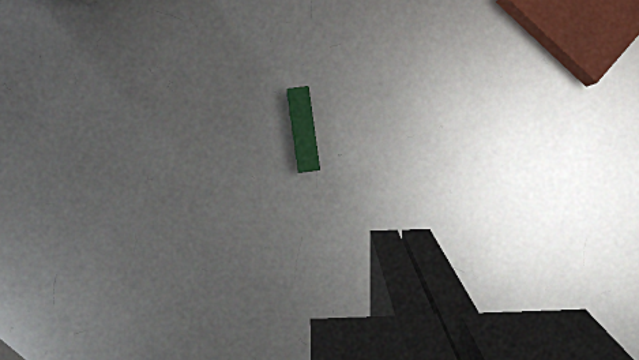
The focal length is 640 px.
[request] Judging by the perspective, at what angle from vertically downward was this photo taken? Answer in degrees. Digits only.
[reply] 4
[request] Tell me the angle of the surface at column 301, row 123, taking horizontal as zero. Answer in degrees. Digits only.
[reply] 0
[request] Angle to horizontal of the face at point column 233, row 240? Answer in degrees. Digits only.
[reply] 0
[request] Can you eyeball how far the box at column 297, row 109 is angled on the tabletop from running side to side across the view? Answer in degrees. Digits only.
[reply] 82
